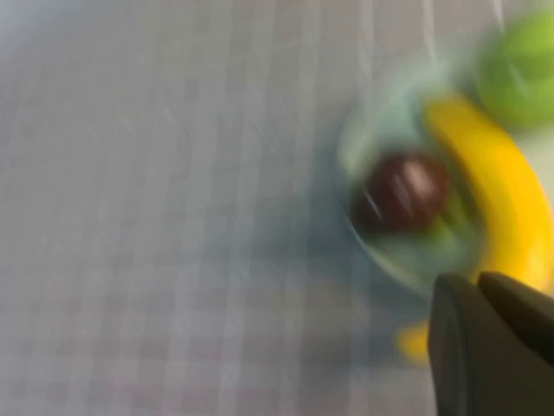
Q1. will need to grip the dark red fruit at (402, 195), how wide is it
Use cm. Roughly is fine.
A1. I'd estimate 6 cm.

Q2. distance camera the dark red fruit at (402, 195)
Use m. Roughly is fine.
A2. Roughly 0.32 m.

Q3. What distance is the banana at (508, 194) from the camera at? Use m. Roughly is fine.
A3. Roughly 0.30 m.

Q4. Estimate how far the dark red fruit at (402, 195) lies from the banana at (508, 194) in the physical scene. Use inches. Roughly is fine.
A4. Roughly 2 in in a straight line.

